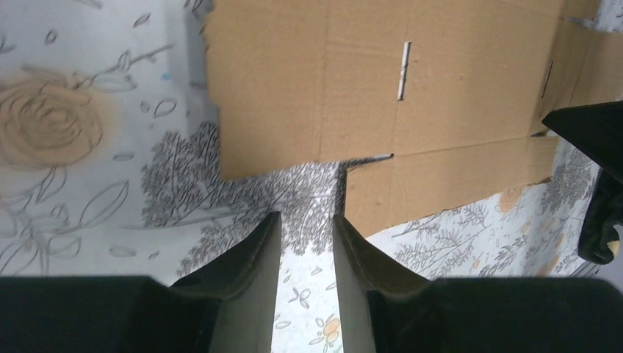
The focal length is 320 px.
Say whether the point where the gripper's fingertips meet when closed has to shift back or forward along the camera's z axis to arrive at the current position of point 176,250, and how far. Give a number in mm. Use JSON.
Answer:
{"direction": "back", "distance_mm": 19}

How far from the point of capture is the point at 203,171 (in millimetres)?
126

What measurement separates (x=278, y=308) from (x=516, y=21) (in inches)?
9.46

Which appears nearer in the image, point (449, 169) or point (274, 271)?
point (274, 271)

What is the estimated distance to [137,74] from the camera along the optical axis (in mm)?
104

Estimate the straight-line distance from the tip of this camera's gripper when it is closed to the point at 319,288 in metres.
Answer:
0.059

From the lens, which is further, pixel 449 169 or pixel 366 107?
pixel 449 169

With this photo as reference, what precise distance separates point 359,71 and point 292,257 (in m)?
0.101

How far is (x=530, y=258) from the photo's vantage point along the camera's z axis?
1.258 feet

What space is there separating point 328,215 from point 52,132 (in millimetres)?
121

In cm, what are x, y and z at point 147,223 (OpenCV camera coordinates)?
(-6.4, 1.7, 12.1)

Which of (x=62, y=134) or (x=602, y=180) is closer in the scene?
(x=62, y=134)

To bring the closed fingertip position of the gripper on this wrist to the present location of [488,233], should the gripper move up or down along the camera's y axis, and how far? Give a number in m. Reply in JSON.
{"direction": "down", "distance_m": 0.031}

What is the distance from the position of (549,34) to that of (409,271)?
0.260 m

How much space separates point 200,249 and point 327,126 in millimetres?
81

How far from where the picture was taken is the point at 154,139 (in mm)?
113

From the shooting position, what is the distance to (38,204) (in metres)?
0.100

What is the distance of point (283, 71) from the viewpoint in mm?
132

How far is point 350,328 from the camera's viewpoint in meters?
0.090

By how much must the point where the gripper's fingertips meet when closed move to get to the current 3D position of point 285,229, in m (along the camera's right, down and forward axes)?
(-0.012, 0.006, 0.009)

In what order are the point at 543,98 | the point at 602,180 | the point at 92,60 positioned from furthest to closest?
the point at 602,180 → the point at 543,98 → the point at 92,60

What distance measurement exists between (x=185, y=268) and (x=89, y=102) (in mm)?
74

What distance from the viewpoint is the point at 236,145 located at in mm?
131

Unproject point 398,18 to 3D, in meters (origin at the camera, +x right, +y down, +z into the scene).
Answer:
(0.043, -0.081, 0.157)

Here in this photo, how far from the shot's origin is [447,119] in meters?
0.203

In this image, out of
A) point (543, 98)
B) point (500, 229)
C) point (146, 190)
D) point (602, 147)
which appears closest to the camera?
point (146, 190)

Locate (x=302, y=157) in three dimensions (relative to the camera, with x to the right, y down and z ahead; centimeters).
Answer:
(-0.5, -1.1, 15.0)
